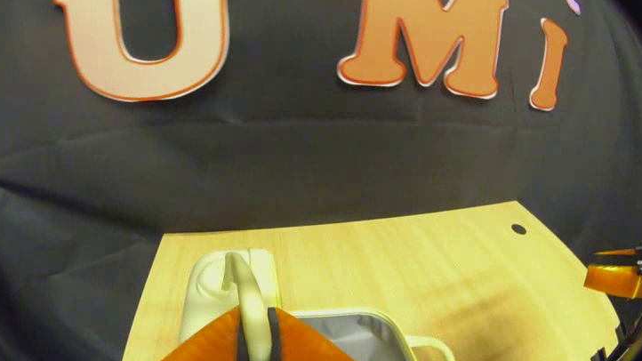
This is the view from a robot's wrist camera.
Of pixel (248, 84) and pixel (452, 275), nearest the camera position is pixel (248, 84).
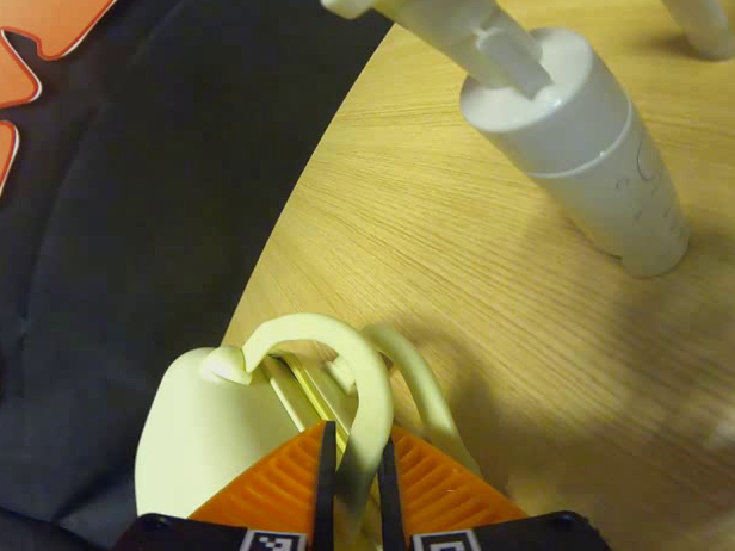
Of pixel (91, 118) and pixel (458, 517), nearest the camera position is pixel (458, 517).
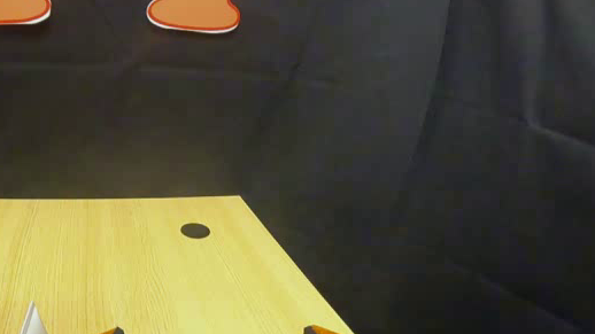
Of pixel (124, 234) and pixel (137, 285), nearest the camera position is pixel (137, 285).
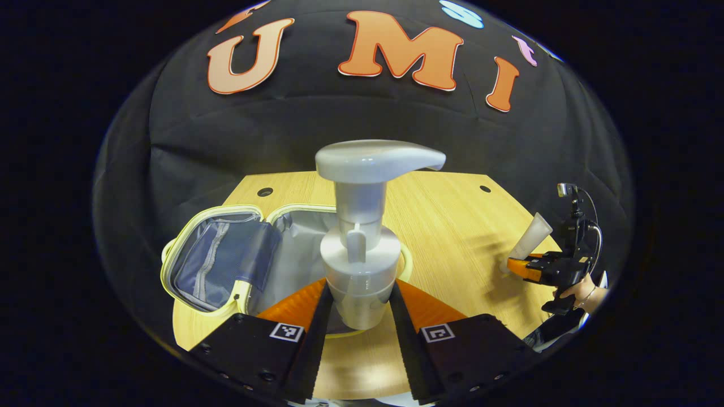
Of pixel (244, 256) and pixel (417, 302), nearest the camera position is pixel (417, 302).
